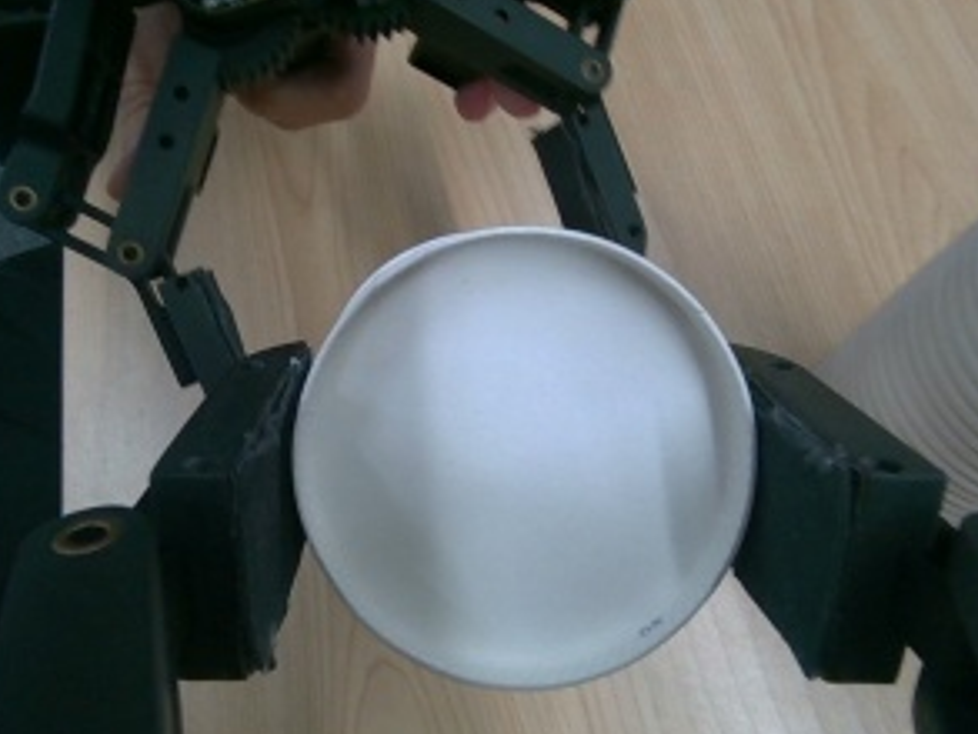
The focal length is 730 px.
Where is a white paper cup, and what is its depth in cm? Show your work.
Location: (525, 445)
Edge pixels: (295, 457), (752, 457)
Span in pixels = 752 - 295 = 457 px
True span ~ 5.4 cm
Depth = focal length * true span / span in pixels = 730 * 5.4 / 457 = 8.6 cm
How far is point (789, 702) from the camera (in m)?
0.210
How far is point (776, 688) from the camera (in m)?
0.211
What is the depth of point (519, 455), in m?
0.088
